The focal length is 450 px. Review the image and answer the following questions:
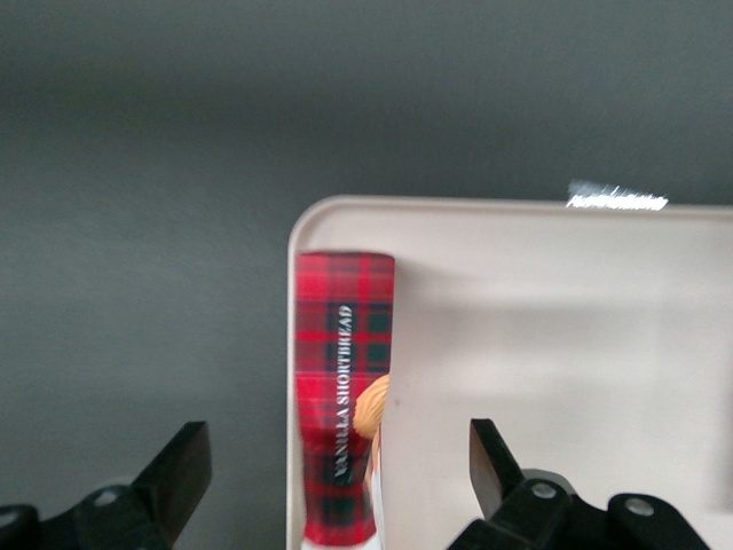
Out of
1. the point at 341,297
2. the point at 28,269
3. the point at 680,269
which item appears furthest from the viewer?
the point at 680,269

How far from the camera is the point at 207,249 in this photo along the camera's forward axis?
28.2 cm

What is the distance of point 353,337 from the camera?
0.602 feet

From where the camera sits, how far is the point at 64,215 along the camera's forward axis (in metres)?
0.277

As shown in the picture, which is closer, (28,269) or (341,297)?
(341,297)

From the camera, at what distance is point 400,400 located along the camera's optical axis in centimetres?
29.1

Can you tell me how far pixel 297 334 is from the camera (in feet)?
0.605

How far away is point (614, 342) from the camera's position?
0.297 meters

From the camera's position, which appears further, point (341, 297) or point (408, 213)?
point (408, 213)

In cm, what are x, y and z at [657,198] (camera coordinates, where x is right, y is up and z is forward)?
(19.3, 5.5, 29.5)

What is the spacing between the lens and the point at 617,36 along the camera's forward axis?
0.950 feet

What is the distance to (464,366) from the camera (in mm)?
292

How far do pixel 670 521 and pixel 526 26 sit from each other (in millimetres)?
293

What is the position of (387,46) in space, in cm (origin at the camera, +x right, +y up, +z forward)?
(1.1, 15.0, 28.3)

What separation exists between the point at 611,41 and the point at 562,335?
195mm

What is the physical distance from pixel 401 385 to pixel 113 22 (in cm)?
29.1

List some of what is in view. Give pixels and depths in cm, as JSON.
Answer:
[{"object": "plaid box", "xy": [341, 378], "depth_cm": 18.3}]

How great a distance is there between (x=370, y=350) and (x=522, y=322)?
14.8cm
